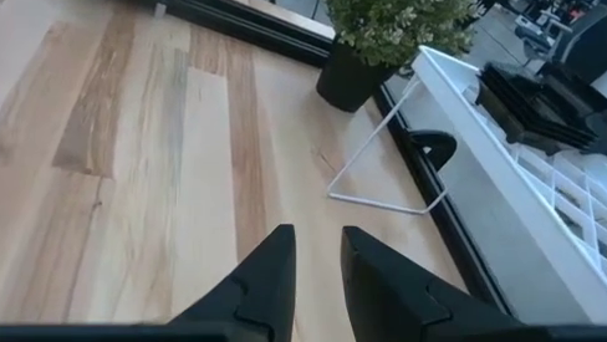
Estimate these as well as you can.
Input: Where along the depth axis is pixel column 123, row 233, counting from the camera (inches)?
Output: ~9.7 inches
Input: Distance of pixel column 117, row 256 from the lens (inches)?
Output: ~9.2 inches
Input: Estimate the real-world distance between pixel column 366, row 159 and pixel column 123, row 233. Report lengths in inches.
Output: ~11.0 inches
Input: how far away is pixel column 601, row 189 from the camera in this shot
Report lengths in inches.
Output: ~10.8 inches
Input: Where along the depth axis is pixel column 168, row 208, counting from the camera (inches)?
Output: ~10.8 inches
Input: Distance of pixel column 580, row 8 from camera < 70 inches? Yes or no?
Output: no
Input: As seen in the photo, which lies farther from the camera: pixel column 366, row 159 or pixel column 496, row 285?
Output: pixel column 366, row 159
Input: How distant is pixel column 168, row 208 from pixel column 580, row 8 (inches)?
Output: ~200.4 inches
